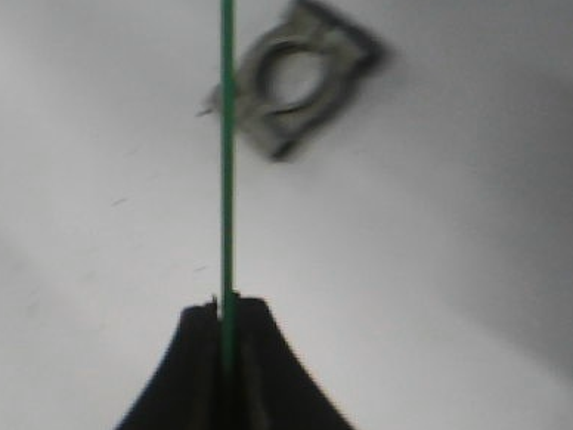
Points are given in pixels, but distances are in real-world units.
Kindly provide the distance between point [126, 82] and point [203, 136]. -> Around 4.6 centimetres.
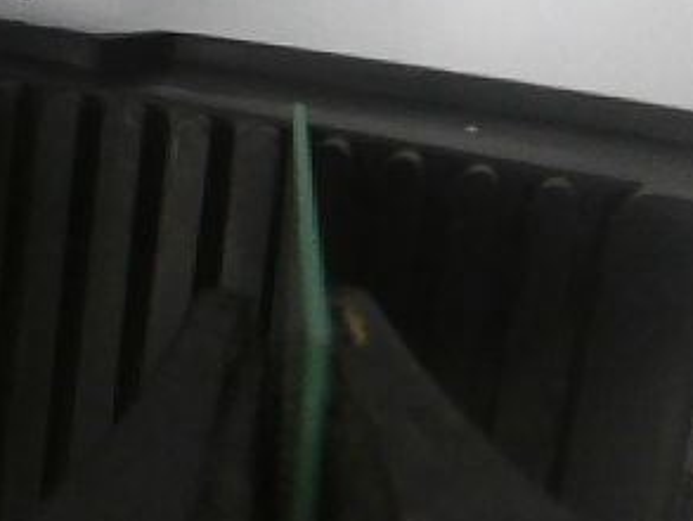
Kindly provide the distance between point [157, 138] and point [460, 76]. -> Around 5.1 centimetres.
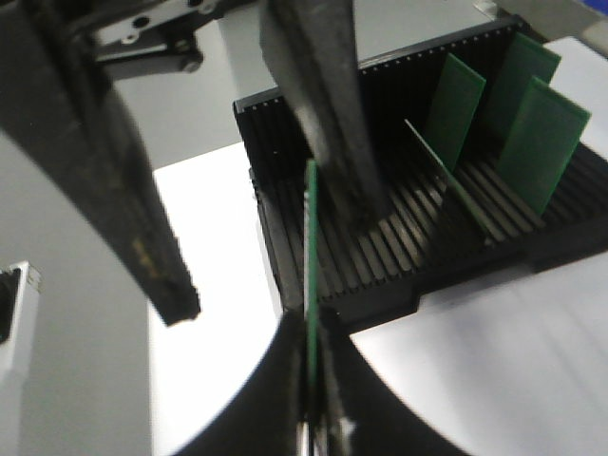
Kindly provide the distance between point [441, 146] and point [391, 146]. -> Around 4.4 centimetres.
